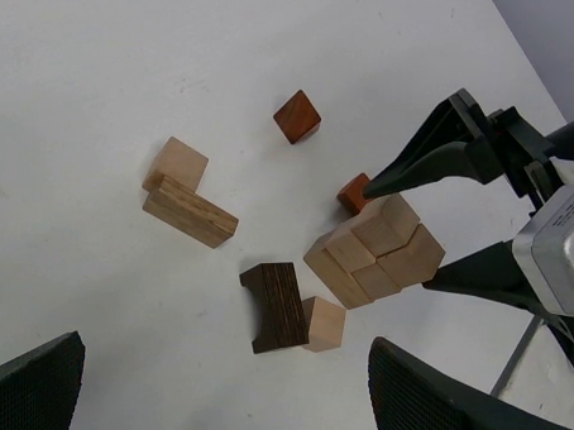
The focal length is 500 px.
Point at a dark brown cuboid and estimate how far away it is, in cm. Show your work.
Position in the image: (271, 282)
Endpoints: (265, 263), (281, 347)
Size in pixels = √((281 − 265)² + (347 − 263)²) = 86 px
Real size ≈ 5.9 cm
Depth = focal length × real size ÷ size in pixels = 500 × 5.9 ÷ 86 = 34.3 cm
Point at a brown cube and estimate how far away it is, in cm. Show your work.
Position in the image: (299, 119)
Endpoints: (287, 103), (309, 136)
Size in pixels = √((309 − 287)² + (136 − 103)²) = 40 px
Real size ≈ 3.2 cm
Depth = focal length × real size ÷ size in pixels = 500 × 3.2 ÷ 40 = 40.0 cm
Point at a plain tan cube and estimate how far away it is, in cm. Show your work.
Position in the image: (324, 315)
Endpoints: (324, 300), (324, 350)
Size in pixels = 350 − 300 = 50 px
Real size ≈ 3.7 cm
Depth = focal length × real size ÷ size in pixels = 500 × 3.7 ÷ 50 = 37.0 cm
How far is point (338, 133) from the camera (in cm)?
46.1
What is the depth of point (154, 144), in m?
0.36
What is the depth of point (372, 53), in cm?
52.0
